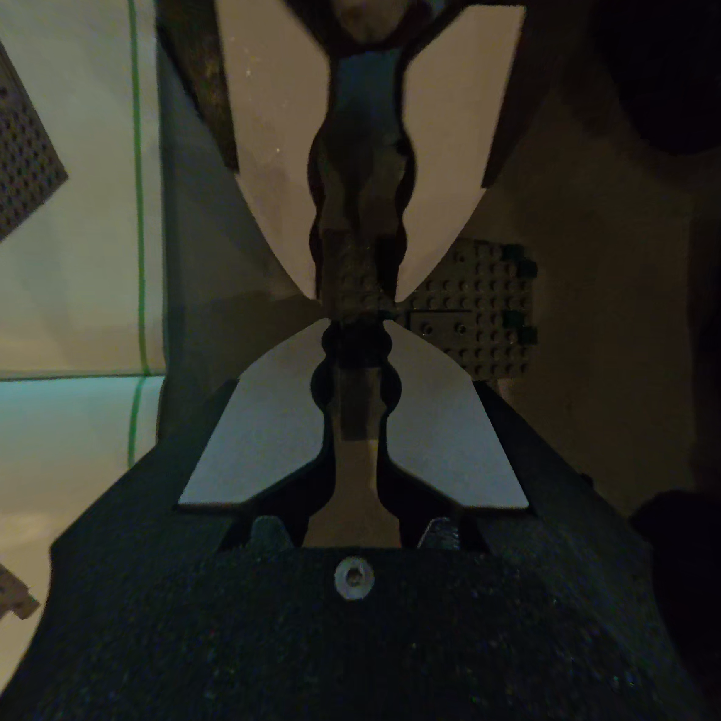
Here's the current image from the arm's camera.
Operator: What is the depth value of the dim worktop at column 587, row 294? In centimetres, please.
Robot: 19.4 centimetres.
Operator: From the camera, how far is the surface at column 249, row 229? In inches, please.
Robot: 6.0 inches.
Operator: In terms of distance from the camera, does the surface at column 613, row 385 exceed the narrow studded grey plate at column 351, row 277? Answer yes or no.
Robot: Yes.
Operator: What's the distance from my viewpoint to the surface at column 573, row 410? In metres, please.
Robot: 0.200 metres.
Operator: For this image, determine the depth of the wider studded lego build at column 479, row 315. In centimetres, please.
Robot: 15.8 centimetres.
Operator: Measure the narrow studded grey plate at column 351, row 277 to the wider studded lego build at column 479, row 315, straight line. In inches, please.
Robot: 2.5 inches.
